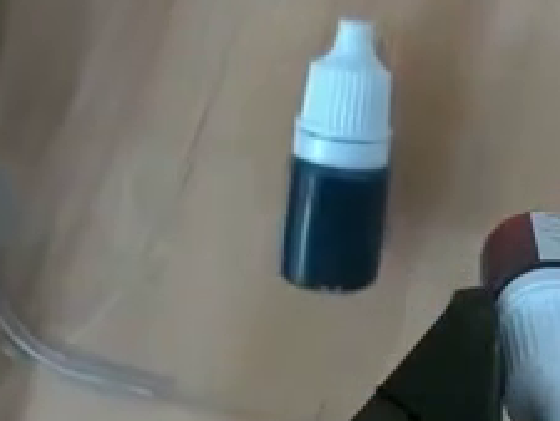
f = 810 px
From the viewpoint of this photo, the point at (x=486, y=330) is 8.9 cm away.
The distance between the lens and the point at (x=506, y=11) is 14.8 cm.
How much farther the point at (x=98, y=397) is than the point at (x=235, y=26) from the camera: 3.0 cm.
The distance between the camera and the point at (x=143, y=297) comes out to 18.2 cm.
Relative to the camera, the point at (x=389, y=215) sits at a depth of 16.4 cm.
A string stretched from the point at (x=506, y=11) to the point at (x=143, y=297) would measure 9.6 cm.
The point at (x=235, y=26) and the point at (x=486, y=330) sit about 9.2 cm from each other.
